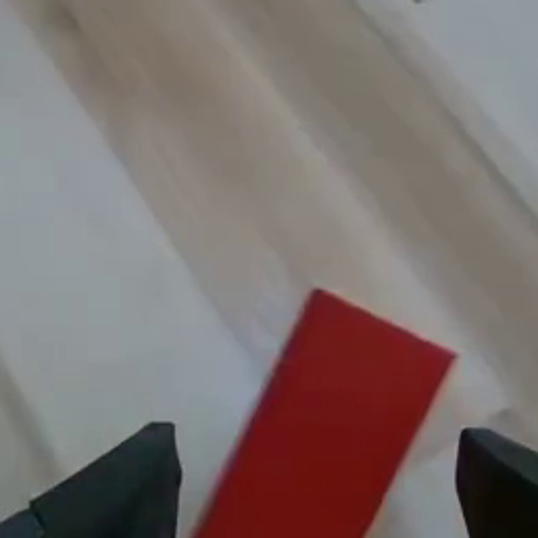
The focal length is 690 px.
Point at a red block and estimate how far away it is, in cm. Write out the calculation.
Pixel: (359, 374)
Opposite edges: (247, 430), (382, 495)
Apparent span = sqrt((382 - 247)**2 + (495 - 430)**2) = 150 px
Physical span ~ 2.8 cm
Depth = focal length * physical span / apparent span = 690 * 2.8 / 150 = 12.9 cm
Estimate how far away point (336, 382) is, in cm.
12.6
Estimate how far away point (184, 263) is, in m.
0.15
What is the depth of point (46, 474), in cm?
13.6
